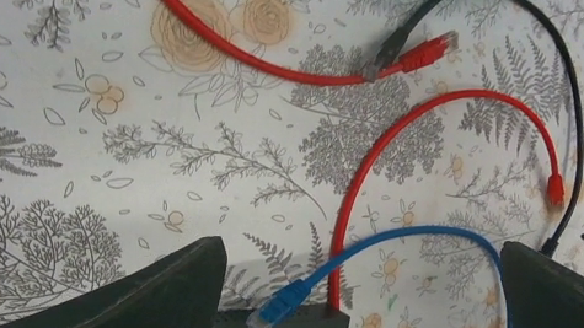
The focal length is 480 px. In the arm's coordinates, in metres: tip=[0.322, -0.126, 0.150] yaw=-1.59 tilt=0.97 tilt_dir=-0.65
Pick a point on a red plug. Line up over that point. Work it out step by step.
Red plug: pixel (428, 52)
Where the gripper would land: (198, 197)
Gap right in the image ≈ 0.139 m
Gap up in the image ≈ 0.083 m
Image right, in the arm's axes = (cos(yaw), sin(yaw)) = (cos(-1.59), sin(-1.59)) = (-0.019, -1.000)
Image up, in the arm's axes = (-sin(yaw), cos(yaw)) = (1.000, -0.019)
Move = gap right * image right + gap up * image up = 0.139 * (-0.019, -1.000) + 0.083 * (1.000, -0.019) = (0.080, -0.141) m
New position = tip + move = (0.322, -0.126) + (0.080, -0.141) = (0.402, -0.267) m
Distance to move = sqrt(0.080^2 + (-0.141)^2) = 0.162 m
Lined up to begin with (within 0.02 m)? 0.162 >= 0.02, so no
